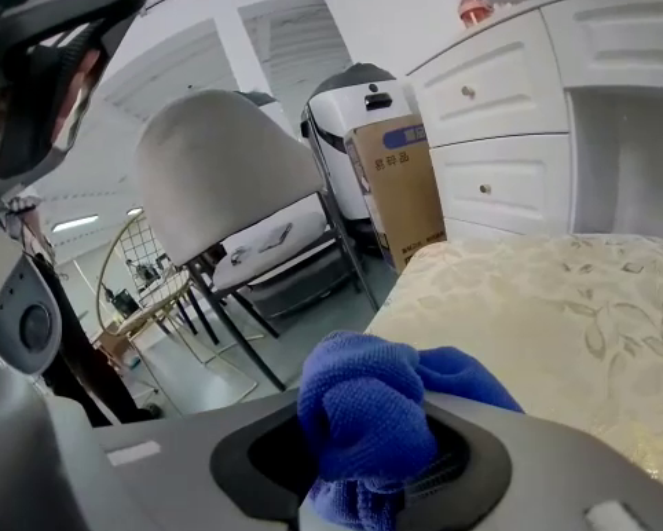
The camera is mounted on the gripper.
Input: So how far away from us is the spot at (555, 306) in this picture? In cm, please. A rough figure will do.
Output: approx. 9cm
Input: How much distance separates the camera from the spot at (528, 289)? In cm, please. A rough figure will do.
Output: approx. 11cm
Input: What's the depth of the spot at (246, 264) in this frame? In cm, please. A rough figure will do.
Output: approx. 57cm
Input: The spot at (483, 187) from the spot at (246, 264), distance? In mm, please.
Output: approx. 634mm
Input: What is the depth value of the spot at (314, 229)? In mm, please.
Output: approx. 622mm
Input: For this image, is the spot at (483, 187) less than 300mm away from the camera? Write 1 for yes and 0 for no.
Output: 0
